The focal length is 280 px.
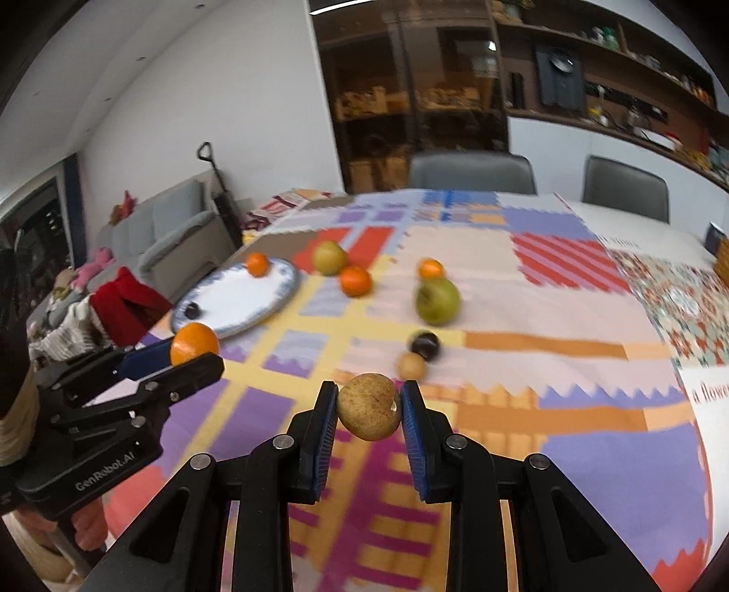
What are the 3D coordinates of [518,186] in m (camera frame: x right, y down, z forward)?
(0.415, -0.356, 0.645)

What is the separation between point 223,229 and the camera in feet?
6.560

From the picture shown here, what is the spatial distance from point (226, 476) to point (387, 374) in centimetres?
19.9

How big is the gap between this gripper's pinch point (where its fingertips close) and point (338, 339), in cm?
17.2

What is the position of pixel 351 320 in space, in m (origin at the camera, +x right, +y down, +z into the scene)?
(-0.020, 0.007, 0.319)

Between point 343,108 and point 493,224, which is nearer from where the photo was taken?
point 493,224

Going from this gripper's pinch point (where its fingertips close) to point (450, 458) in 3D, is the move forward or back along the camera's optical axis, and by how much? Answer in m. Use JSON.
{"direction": "back", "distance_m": 0.059}

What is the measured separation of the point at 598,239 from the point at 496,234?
22.2 cm

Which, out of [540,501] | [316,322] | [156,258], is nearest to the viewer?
[540,501]

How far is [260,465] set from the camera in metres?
0.062

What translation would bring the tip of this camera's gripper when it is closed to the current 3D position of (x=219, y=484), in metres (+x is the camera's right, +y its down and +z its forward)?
(-0.042, 0.010, -0.071)

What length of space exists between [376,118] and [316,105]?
49.6cm

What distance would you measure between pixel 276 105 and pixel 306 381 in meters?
1.896

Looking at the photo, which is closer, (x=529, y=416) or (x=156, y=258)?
(x=529, y=416)

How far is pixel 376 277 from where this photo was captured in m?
0.383

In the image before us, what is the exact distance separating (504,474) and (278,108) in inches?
79.63

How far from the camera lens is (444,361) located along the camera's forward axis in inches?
9.98

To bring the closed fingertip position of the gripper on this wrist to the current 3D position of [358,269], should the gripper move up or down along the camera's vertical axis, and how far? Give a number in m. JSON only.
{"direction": "up", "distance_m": 0.091}

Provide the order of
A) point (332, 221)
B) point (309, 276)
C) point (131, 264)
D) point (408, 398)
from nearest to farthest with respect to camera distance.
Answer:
point (408, 398), point (309, 276), point (332, 221), point (131, 264)

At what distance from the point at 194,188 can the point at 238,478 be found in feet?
8.076

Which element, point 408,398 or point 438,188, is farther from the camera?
point 438,188

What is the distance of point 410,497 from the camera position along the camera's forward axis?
0.162m

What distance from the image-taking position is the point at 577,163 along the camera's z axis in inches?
32.51

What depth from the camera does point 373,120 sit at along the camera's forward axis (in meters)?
1.183

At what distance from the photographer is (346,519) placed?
155 millimetres

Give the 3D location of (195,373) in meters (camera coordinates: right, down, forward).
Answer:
(-0.096, 0.032, 0.132)

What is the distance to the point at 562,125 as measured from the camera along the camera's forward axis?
2.466 feet
